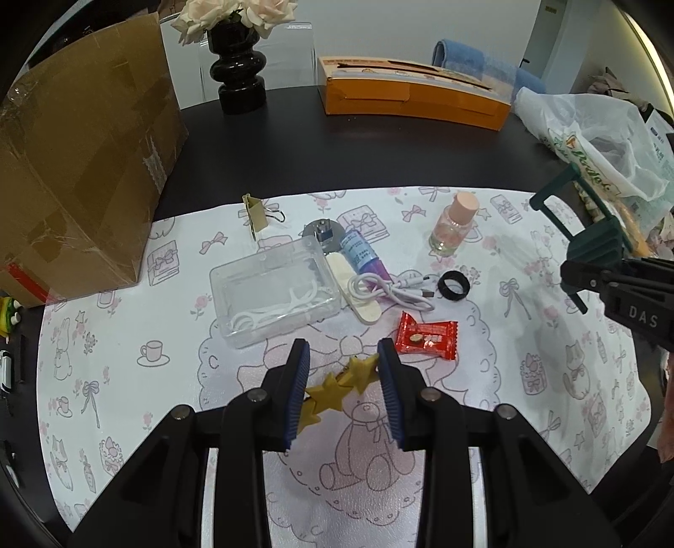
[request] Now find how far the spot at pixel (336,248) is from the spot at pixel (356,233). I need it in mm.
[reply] Roughly 23 mm.
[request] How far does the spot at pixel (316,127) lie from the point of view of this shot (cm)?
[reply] Somewhere near 31.3 cm.
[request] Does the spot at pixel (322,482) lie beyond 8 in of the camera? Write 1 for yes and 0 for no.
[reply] 0
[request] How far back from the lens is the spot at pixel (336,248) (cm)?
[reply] The camera is 21.4 cm from the spot at pixel (336,248).
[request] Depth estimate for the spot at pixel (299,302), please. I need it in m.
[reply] Maybe 0.190 m.
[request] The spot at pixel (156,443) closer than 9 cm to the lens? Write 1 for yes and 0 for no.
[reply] 1
